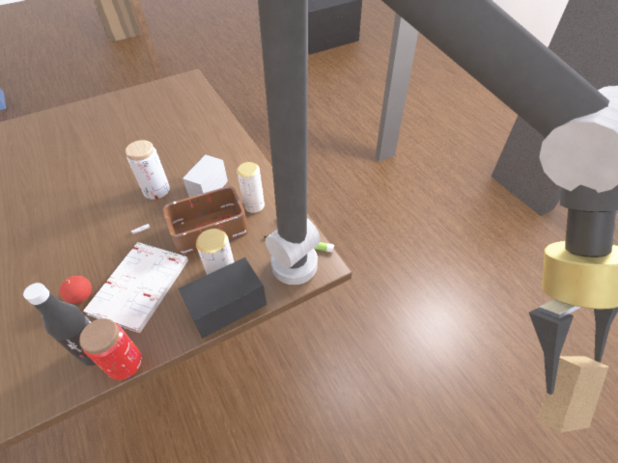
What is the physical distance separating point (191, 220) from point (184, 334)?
0.318m

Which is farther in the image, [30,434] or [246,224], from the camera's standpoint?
[246,224]

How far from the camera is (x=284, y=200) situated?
734 millimetres

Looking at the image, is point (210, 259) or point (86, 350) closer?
point (86, 350)

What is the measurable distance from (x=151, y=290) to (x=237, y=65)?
259.1cm

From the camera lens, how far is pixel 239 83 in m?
2.902

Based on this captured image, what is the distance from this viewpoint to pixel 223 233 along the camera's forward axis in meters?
0.858

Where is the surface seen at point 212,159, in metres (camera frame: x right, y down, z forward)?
(-0.257, -0.192, 1.085)

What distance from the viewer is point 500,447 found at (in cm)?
137.7

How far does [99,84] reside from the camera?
2920 mm

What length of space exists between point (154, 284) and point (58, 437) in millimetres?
951

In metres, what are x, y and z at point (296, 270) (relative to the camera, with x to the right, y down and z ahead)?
(-0.027, 0.087, 0.901)

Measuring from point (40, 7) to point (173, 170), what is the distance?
392.4 centimetres

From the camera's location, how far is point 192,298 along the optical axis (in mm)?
809

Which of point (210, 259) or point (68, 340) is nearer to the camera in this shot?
point (68, 340)

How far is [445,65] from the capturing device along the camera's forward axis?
3.027 metres

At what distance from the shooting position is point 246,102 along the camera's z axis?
8.996 feet
